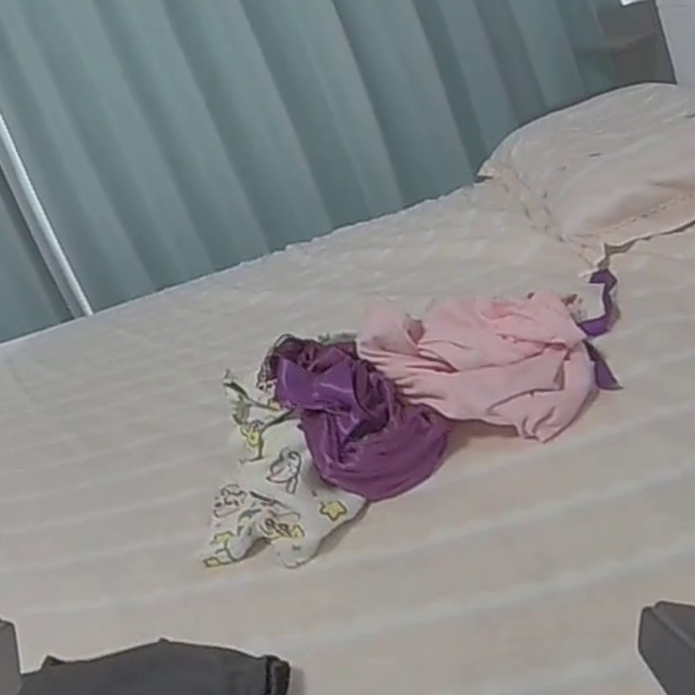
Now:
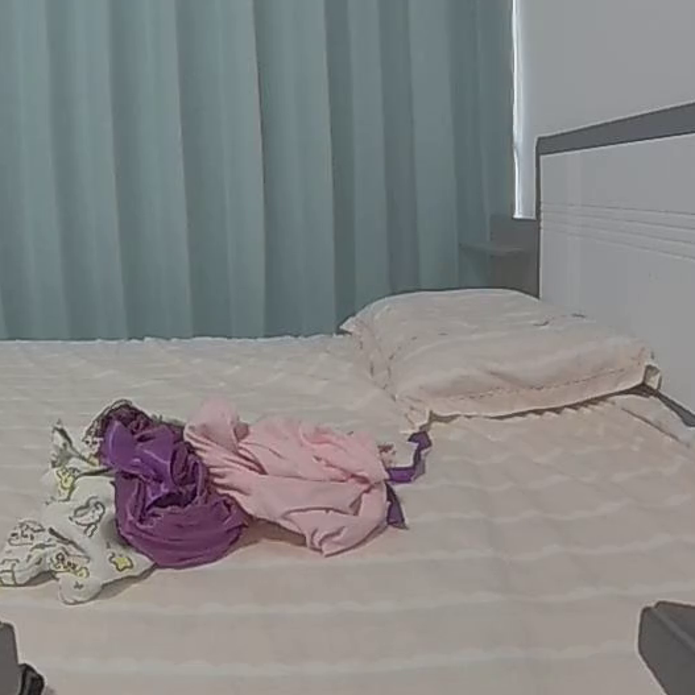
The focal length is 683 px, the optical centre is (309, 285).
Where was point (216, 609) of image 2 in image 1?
[445, 535]
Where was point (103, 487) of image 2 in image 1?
[292, 434]
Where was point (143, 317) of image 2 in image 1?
[278, 226]
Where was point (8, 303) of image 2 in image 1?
[145, 256]
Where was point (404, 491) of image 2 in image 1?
[604, 344]
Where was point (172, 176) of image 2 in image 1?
[258, 77]
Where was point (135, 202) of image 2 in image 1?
[231, 115]
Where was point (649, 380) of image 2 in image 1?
out of view
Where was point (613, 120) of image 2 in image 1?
out of view
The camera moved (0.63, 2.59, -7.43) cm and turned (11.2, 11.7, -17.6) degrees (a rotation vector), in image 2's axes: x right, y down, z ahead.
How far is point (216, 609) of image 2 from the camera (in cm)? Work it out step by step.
Match in image 1: (445, 535)
Lens distortion: too large to triangulate
Estimated depth: about 54.9 cm
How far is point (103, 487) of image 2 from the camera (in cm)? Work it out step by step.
Match in image 1: (292, 434)
Lens distortion: too large to triangulate
Estimated depth: about 65.8 cm
